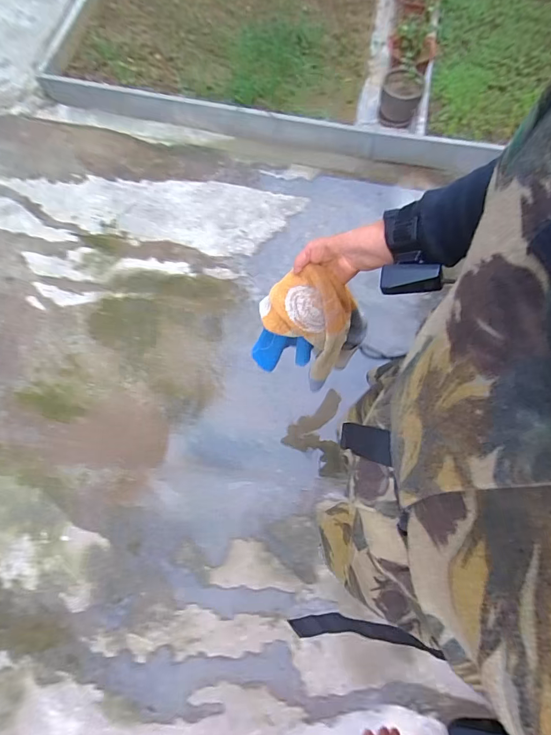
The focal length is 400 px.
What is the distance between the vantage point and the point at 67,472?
1413mm

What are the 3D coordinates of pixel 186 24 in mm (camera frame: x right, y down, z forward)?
(-489, -1924, 2225)

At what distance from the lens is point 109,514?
1.37 metres

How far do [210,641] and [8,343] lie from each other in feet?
4.27

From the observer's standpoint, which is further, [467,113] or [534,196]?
[467,113]

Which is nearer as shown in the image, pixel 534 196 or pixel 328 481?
pixel 534 196

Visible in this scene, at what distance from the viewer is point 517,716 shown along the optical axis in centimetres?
16.4

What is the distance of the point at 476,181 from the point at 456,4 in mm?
2185

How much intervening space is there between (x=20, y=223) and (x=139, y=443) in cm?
119.1

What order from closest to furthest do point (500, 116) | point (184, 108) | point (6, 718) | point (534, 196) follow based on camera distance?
point (534, 196) → point (6, 718) → point (500, 116) → point (184, 108)

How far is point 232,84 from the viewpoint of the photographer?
6.342ft

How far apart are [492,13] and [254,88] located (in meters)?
1.20

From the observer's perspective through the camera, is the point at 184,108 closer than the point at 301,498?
No

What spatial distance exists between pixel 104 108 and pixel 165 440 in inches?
67.73

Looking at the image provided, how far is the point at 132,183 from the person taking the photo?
1.90m

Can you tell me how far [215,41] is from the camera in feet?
7.00

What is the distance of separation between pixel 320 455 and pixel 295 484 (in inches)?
5.10

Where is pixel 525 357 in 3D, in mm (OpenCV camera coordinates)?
(103, -4, 158)

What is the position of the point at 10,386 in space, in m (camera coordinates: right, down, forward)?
(-0.976, 0.068, 1.546)

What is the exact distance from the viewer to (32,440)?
4.794 ft

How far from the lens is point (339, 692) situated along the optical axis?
117.5 cm

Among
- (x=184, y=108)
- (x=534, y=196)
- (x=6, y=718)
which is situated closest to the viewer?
(x=534, y=196)

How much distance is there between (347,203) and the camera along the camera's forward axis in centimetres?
168.6
